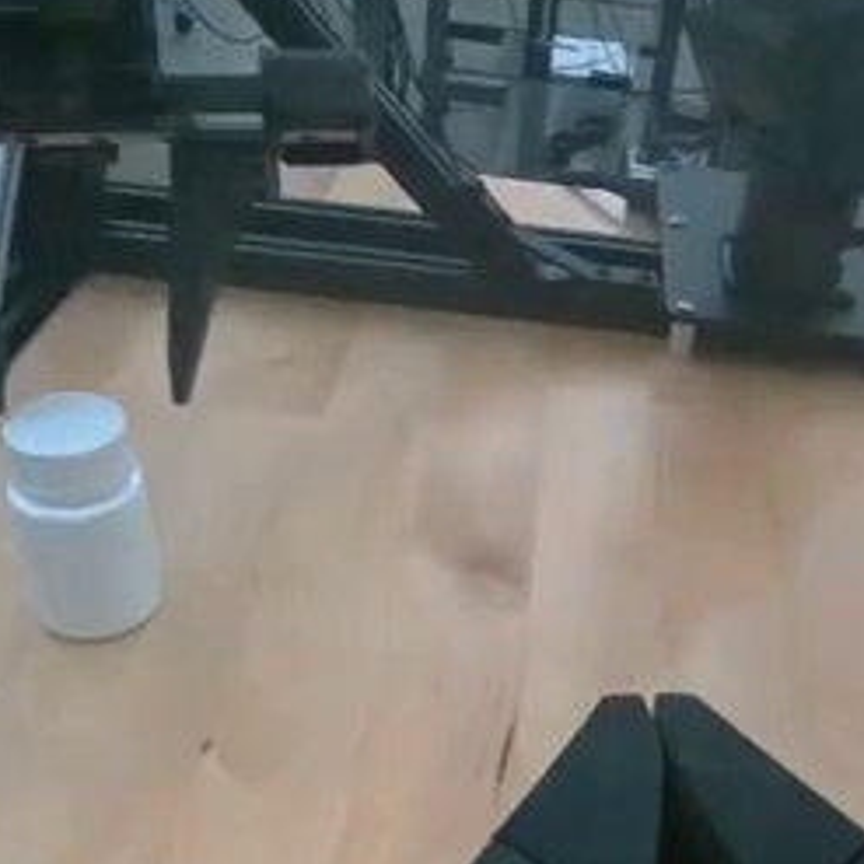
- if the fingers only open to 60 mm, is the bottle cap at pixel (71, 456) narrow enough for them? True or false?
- True.
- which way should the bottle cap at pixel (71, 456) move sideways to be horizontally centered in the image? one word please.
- Right.
